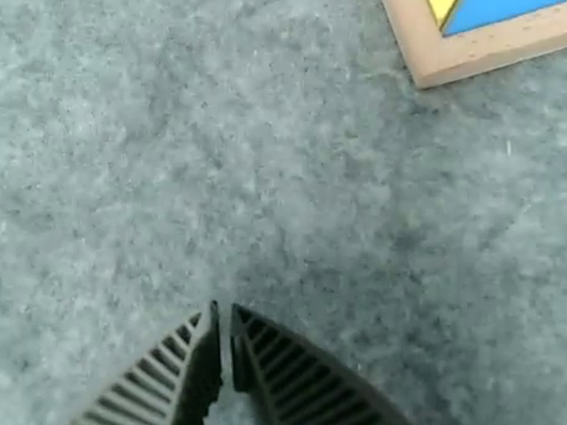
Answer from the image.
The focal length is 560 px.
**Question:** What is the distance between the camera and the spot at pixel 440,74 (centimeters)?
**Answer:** 16.1 cm

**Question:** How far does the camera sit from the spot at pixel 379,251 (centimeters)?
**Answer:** 15.3 cm

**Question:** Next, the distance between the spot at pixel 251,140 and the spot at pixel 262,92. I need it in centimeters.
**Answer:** 1.6 cm

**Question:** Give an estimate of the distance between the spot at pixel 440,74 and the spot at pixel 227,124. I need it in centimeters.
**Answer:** 6.3 cm

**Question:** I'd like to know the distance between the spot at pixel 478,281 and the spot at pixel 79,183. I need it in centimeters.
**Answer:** 11.8 cm

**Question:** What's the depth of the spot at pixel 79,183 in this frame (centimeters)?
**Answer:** 16.7 cm

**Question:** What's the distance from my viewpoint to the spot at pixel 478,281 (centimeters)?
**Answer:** 14.9 cm

